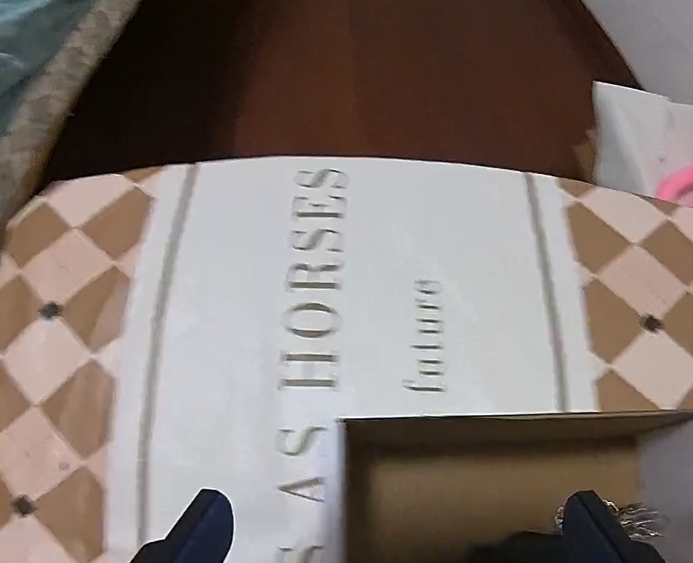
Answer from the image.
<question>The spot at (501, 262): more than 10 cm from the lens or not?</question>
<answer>yep</answer>
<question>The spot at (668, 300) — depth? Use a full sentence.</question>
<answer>In camera coordinates, the spot at (668, 300) has a depth of 25.8 cm.</answer>
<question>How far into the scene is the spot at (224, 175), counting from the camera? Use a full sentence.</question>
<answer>The range from the camera to the spot at (224, 175) is 29.3 cm.</answer>
